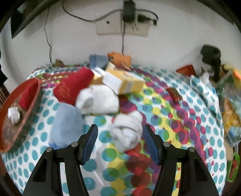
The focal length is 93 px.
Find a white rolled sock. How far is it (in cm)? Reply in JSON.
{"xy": [98, 101], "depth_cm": 16.2}
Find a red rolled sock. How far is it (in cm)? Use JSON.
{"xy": [72, 87], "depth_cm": 16.8}
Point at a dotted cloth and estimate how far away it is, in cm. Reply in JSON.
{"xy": [166, 128], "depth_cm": 16.1}
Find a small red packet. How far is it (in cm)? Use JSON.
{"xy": [174, 93], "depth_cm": 19.8}
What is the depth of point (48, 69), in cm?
33.4
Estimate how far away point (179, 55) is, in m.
0.25
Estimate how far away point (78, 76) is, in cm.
17.0
